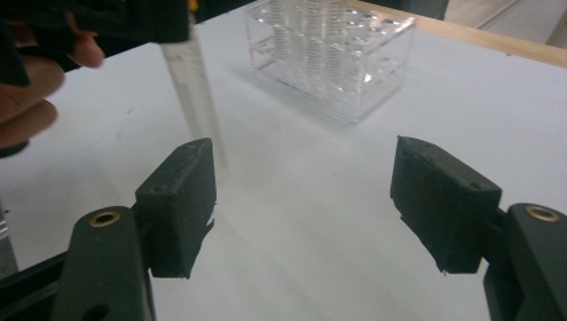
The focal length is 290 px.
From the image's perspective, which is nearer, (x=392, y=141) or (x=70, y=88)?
(x=392, y=141)

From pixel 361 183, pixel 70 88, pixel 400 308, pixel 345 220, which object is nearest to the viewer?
pixel 400 308

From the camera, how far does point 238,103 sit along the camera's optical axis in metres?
0.312

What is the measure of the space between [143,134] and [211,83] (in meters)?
0.103

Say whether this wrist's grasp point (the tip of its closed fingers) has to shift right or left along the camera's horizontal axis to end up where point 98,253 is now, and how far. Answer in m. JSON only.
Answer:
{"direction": "left", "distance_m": 0.045}

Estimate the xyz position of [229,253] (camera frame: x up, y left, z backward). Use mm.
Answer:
(-62, 36, -194)

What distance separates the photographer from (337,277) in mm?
178

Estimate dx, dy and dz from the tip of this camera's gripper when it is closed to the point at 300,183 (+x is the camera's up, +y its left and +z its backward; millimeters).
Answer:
(-12, -5, -118)

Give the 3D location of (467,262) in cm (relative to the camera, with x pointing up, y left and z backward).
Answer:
(-2.7, -4.8, -7.5)

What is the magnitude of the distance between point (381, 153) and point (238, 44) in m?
0.271

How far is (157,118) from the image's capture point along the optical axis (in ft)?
0.995

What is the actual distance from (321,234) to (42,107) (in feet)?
0.593

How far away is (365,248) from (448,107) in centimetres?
18.1

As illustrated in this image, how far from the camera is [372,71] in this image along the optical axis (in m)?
0.268

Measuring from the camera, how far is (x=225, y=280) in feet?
0.595

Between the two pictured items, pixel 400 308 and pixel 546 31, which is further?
pixel 546 31

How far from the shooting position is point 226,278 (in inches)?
7.17

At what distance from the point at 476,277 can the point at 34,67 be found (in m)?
0.265

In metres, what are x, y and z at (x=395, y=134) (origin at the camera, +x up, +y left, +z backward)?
(0.023, -0.101, -0.263)

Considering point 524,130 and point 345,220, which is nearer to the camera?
point 345,220

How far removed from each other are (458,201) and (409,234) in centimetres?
13.5

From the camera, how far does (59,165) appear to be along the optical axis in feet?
0.862

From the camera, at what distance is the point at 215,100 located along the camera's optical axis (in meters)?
0.319

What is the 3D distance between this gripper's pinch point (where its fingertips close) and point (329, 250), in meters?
0.097

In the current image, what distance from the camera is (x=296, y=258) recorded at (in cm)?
18.9

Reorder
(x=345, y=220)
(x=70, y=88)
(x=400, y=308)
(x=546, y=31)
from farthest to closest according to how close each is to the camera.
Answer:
(x=546, y=31)
(x=70, y=88)
(x=345, y=220)
(x=400, y=308)

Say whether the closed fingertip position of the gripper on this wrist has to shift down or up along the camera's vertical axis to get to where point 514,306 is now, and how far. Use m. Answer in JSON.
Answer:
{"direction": "down", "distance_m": 0.024}
